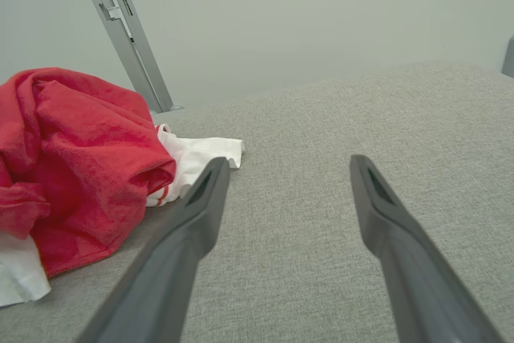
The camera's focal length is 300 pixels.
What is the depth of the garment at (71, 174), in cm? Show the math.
Actual size ≈ 13.8 cm
Endpoints: (9, 79), (119, 247)
Size in pixels = √((119 − 9)² + (247 − 79)²) = 201 px
Distance = focal length × actual size ÷ size in pixels = 300 × 13.8 ÷ 201 = 20.6 cm
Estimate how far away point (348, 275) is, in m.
0.187
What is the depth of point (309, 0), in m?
0.678
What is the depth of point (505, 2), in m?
0.736
